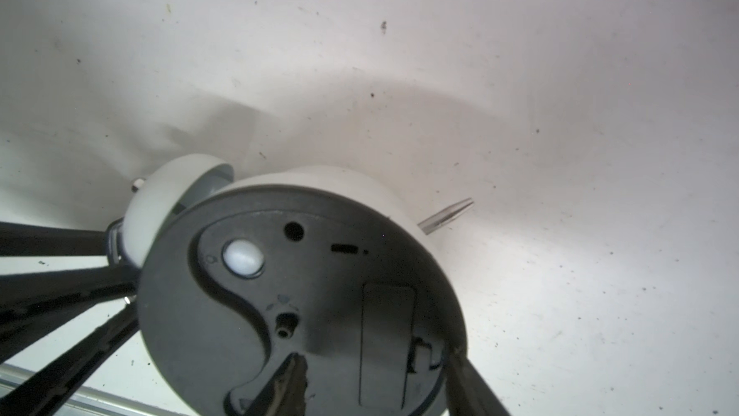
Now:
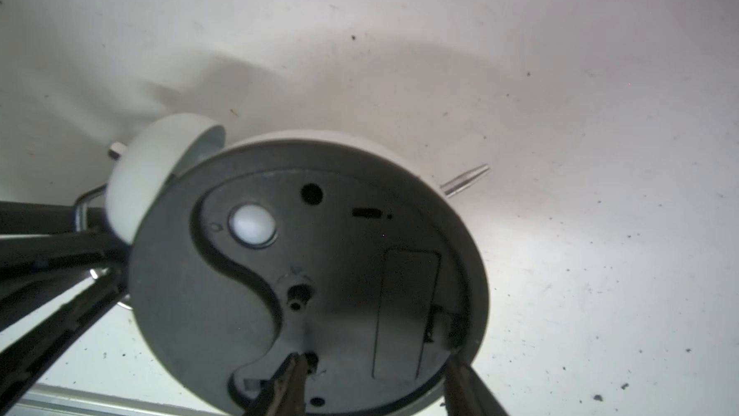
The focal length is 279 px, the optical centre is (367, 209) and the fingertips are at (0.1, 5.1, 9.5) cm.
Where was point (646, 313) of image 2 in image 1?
[668, 369]
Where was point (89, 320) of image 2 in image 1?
[118, 341]
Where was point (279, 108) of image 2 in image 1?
[291, 148]
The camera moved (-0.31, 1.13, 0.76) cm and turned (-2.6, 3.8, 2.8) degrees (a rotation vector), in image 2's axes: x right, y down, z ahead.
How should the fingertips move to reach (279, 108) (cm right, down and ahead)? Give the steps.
In image 1: (291, 148)
Lens distortion: small
Without the rotation = (291, 148) rotated by (2.6, -3.8, -2.8) degrees = (266, 138)
Parallax in y = 138 − 108 = 30 px
Pixels from centre = 138 − 209 = -71 px
Depth = (focal length × move down − pixels from centre × move ahead) / parallax = (279 × 1.13 − (-71) × 0.76) / 30 = (315.27 − (-53.96)) / 30 = 369.23 / 30 = 12.3 cm
Right of the camera ≈ -3.9 cm
Down from the camera ≈ -4.2 cm
Offset = (right, down, depth) − fingertips = (-3.9, -4.2, 12.3) − (0.1, 5.1, 9.5) = (-4.0, -9.3, 2.8) cm
Would closing now pinch that exact spot? no
